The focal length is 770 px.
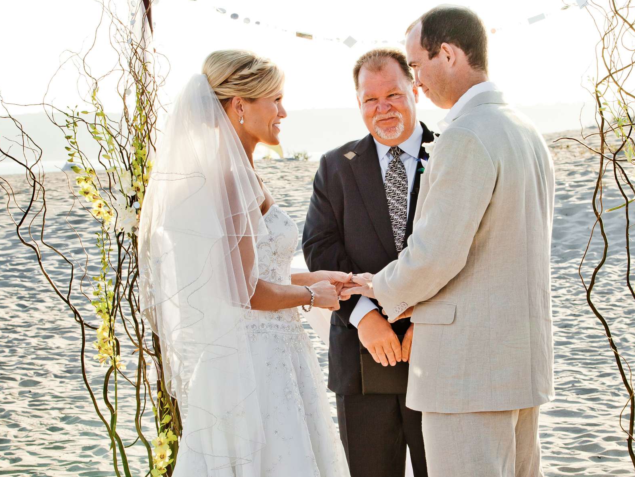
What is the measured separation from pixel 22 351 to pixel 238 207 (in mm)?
7419

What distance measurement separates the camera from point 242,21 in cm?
319

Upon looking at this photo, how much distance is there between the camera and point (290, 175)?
1971 centimetres

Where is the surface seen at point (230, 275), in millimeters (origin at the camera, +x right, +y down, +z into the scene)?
(-266, 113, 2377)

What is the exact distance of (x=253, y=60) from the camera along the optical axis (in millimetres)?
2553

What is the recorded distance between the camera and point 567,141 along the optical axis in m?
19.4

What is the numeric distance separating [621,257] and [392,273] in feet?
35.8

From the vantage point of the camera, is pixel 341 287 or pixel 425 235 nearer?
pixel 425 235

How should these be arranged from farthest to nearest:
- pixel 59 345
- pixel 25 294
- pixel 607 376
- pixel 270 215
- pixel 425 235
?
pixel 25 294, pixel 59 345, pixel 607 376, pixel 270 215, pixel 425 235

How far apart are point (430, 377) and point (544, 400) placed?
353 millimetres

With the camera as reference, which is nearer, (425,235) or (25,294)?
(425,235)

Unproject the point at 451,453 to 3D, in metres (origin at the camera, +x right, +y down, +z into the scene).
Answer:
(0.40, 0.63, 2.25)

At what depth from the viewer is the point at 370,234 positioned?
2982mm

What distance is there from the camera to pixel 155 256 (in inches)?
95.9

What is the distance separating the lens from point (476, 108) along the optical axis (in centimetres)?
227

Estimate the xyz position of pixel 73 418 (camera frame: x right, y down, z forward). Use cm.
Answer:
(-203, 150, 653)

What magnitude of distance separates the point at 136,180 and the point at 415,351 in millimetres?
1124

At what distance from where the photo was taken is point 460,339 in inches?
89.1

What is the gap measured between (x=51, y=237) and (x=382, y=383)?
43.1ft

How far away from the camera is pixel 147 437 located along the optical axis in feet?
21.0

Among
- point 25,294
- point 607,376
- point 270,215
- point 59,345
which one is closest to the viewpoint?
point 270,215

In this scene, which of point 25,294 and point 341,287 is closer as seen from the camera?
point 341,287

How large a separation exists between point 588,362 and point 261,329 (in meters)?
6.04
